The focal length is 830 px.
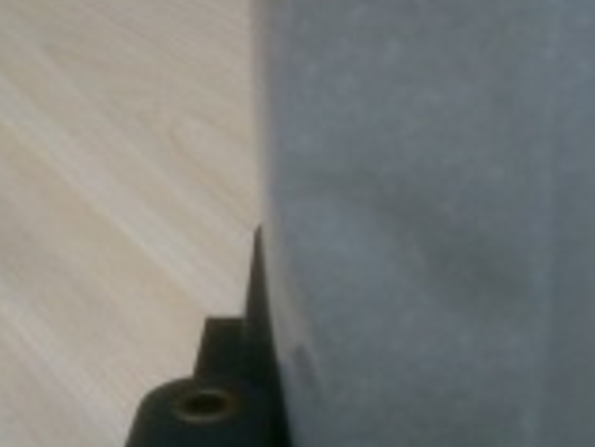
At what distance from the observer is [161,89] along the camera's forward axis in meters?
0.375

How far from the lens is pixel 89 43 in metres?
0.405

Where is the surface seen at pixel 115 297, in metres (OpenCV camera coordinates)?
(-0.055, 0.022, 0.251)

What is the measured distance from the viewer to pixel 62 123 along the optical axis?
1.103 ft

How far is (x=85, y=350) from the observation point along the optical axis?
0.754ft

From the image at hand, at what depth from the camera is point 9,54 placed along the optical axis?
1.247ft

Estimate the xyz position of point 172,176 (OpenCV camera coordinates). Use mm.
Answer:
(-47, -18, 314)

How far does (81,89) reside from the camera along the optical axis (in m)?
0.363

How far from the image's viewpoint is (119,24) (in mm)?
433

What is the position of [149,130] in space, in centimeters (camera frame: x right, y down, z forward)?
(-6.1, -3.9, 34.2)

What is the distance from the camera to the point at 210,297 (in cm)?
25.8

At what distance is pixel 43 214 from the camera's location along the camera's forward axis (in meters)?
0.281
